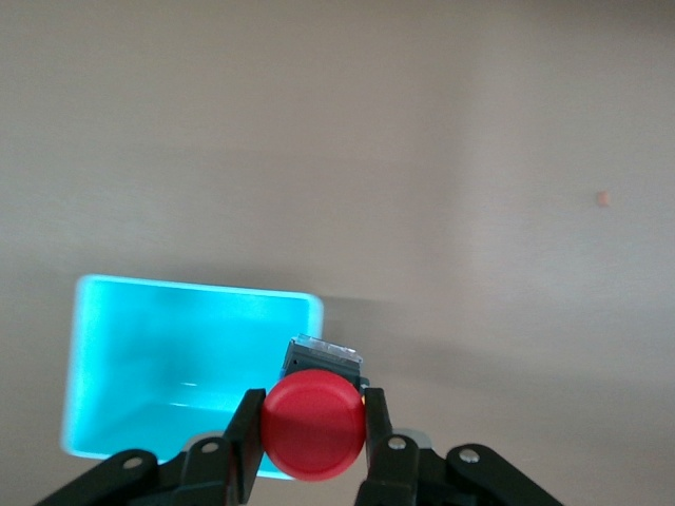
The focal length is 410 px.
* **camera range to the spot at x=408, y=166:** 30.4 centimetres
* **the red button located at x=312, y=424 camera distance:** 13.8 centimetres
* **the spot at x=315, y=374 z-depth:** 14.3 centimetres
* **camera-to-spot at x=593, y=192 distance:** 29.8 centimetres
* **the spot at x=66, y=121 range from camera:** 31.6 centimetres
